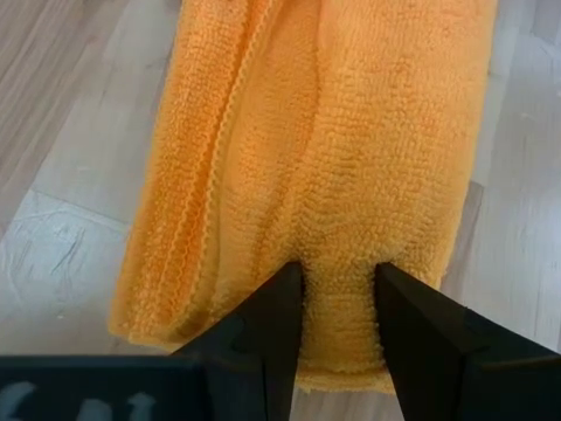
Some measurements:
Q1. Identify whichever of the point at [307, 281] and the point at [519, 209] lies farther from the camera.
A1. the point at [519, 209]

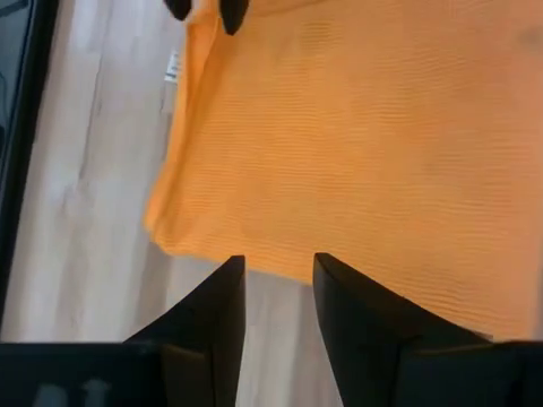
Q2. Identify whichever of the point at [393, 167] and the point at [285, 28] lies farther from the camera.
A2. the point at [285, 28]

